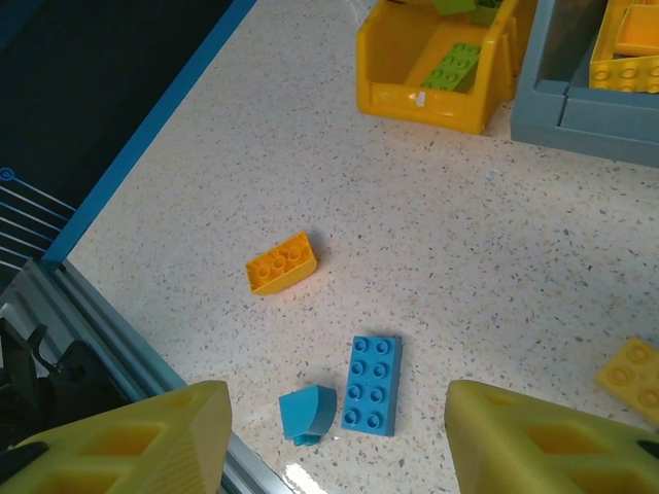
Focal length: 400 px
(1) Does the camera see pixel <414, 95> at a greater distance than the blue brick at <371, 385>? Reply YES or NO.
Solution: YES
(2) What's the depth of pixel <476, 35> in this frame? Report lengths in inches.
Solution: about 15.1in
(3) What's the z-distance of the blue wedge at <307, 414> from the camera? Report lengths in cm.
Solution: about 27.0cm
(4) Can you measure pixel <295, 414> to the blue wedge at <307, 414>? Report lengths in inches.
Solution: about 0.4in
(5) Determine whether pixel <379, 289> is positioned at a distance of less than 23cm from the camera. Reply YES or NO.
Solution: NO
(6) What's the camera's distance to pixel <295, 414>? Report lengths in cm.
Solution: about 27.4cm
